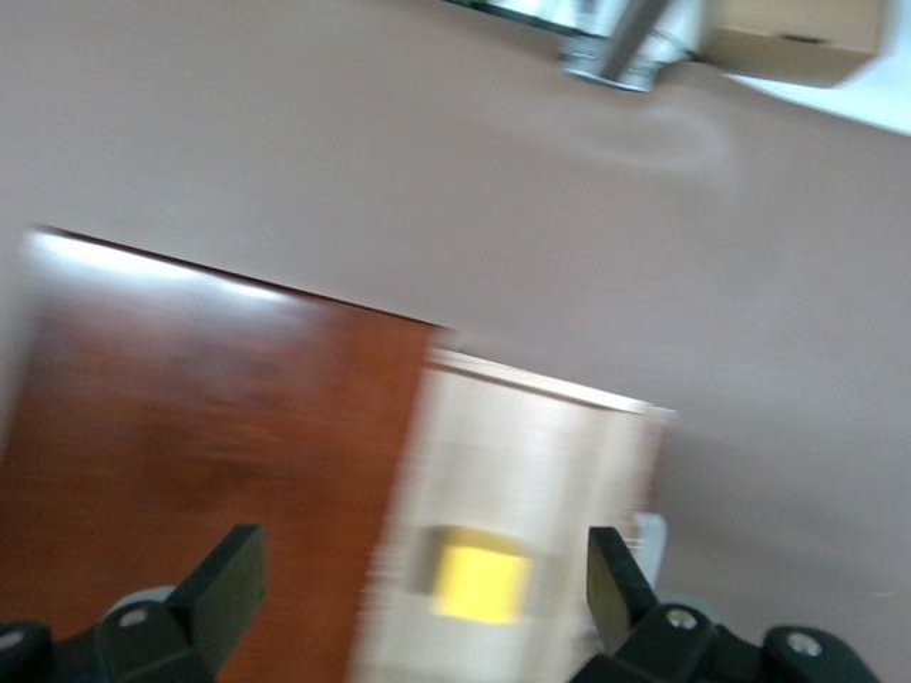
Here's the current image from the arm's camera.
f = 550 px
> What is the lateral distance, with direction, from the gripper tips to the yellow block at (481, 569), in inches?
It comes to 1.0 inches to the right.
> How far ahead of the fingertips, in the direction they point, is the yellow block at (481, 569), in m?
Roughly 0.233 metres.
